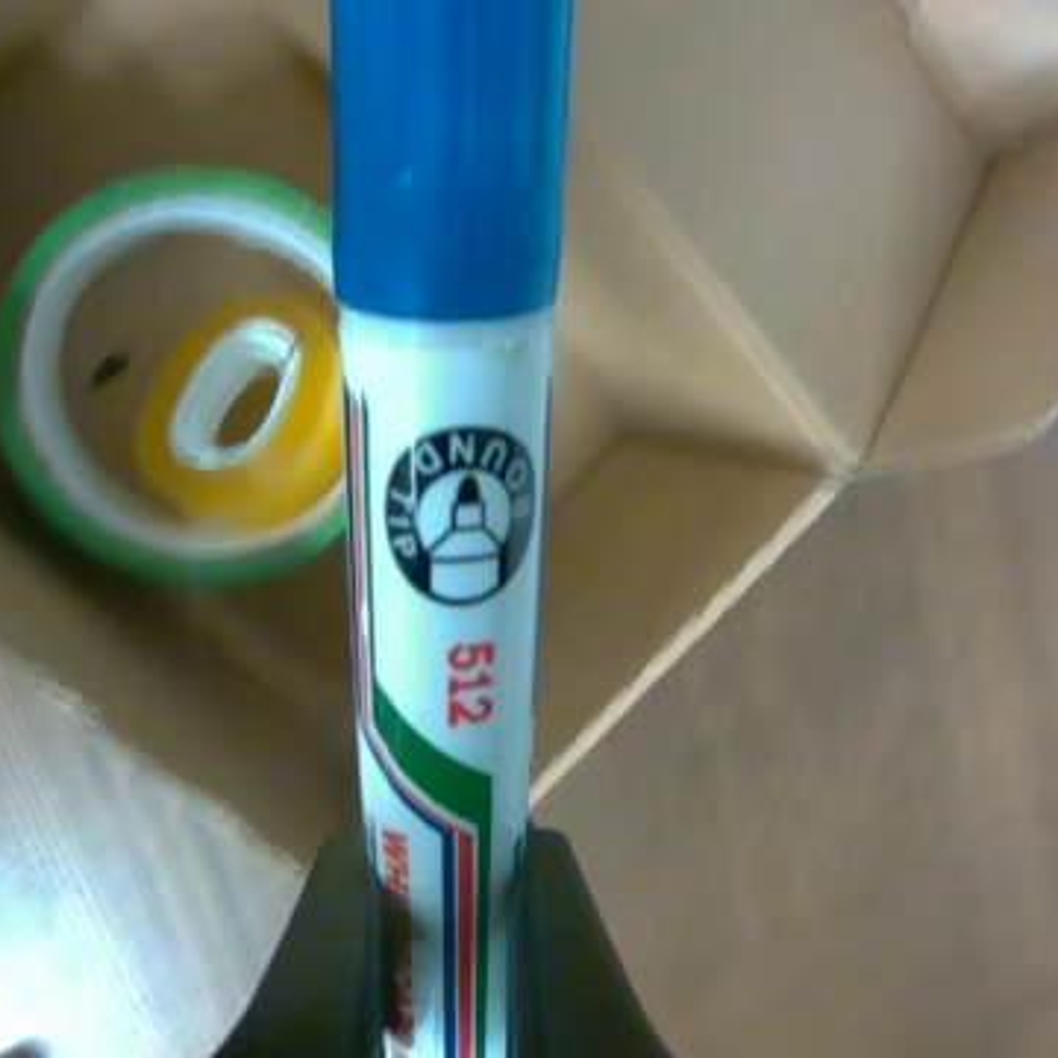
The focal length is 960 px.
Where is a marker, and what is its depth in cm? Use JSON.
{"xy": [448, 63], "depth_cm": 5.8}
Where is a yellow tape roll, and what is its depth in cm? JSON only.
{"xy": [254, 483], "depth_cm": 22.7}
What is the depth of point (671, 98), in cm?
18.5
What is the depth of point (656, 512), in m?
0.243
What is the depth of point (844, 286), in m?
0.206
